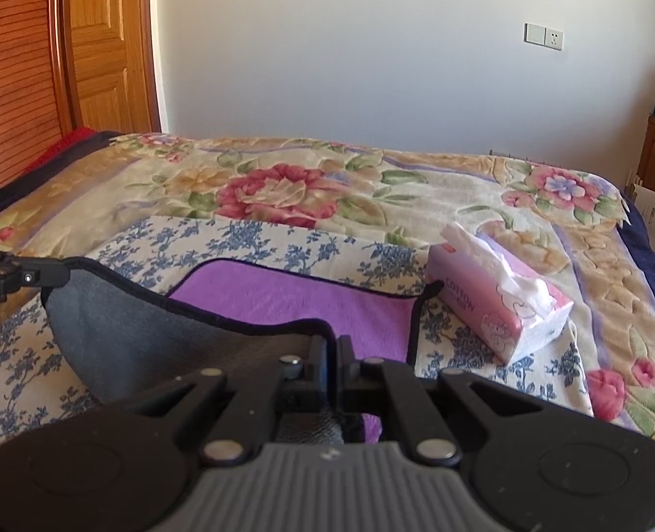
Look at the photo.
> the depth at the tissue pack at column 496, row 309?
approx. 0.32 meters
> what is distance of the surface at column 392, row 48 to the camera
approx. 1.36 meters
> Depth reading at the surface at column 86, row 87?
approx. 1.29 meters
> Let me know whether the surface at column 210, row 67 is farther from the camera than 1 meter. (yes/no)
yes
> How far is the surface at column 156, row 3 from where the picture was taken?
approx. 1.47 meters
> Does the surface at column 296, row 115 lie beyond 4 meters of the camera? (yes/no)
no
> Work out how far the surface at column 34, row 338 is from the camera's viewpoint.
approx. 0.34 meters
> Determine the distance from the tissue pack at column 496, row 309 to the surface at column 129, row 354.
approx. 0.31 meters
